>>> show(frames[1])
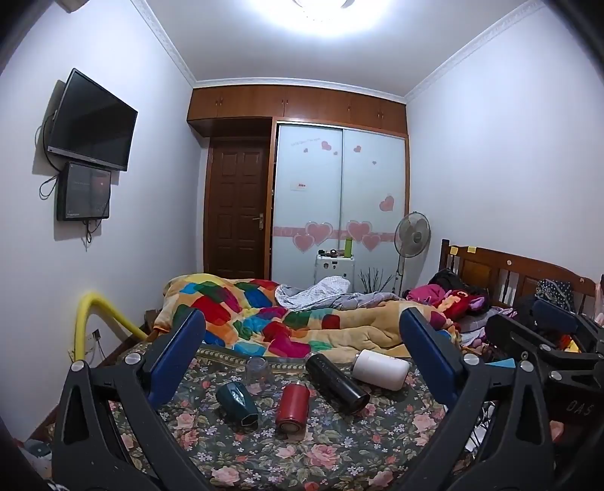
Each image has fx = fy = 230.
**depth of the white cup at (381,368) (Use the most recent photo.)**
The depth is 47 cm.

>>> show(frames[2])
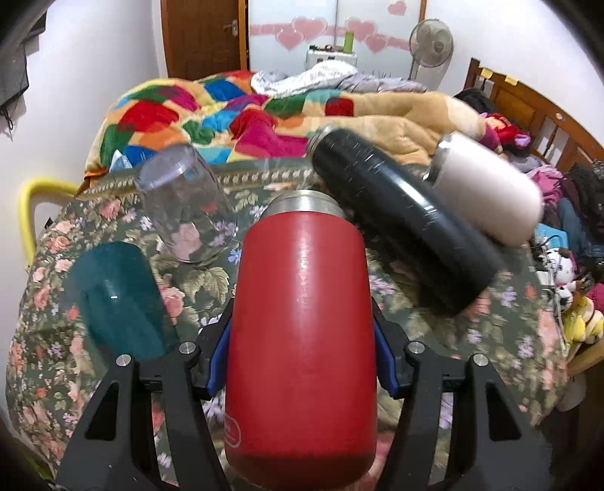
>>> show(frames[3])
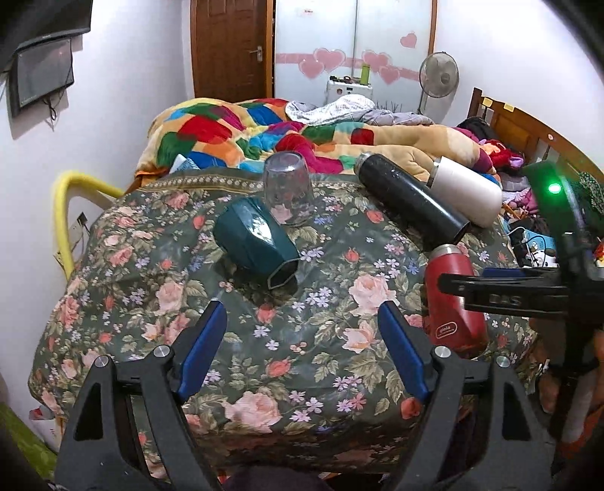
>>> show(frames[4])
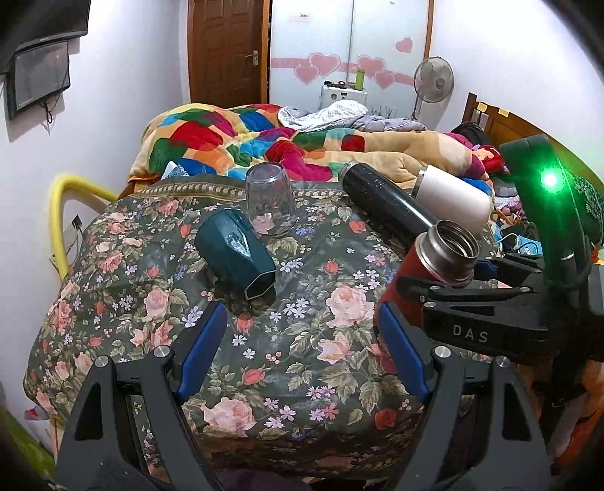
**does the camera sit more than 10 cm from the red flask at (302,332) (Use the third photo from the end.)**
no

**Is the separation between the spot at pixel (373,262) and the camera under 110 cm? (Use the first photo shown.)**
no

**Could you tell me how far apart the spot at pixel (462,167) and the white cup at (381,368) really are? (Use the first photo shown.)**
~170 cm

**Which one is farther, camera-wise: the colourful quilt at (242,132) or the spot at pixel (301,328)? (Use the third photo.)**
The colourful quilt at (242,132) is deeper.

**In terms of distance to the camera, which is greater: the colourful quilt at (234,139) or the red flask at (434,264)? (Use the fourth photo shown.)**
Probably the colourful quilt.

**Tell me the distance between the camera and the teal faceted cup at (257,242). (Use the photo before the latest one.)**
The teal faceted cup at (257,242) sits about 22 cm away.

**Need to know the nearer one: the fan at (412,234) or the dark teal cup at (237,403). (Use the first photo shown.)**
Looks like the dark teal cup.

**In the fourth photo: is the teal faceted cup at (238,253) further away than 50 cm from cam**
no

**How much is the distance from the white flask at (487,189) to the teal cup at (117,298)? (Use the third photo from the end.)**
Close to 30 cm.

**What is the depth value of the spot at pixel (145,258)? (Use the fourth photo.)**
Its depth is about 30 cm.

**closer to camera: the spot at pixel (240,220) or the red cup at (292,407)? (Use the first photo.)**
The red cup at (292,407), I think.

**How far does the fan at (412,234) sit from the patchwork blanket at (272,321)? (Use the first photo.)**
Best guess: 150 cm.

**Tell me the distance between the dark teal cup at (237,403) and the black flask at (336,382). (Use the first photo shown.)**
That's roughly 22 cm.

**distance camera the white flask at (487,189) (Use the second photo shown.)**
Roughly 16 cm from the viewpoint.

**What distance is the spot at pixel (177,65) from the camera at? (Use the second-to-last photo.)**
164 cm.

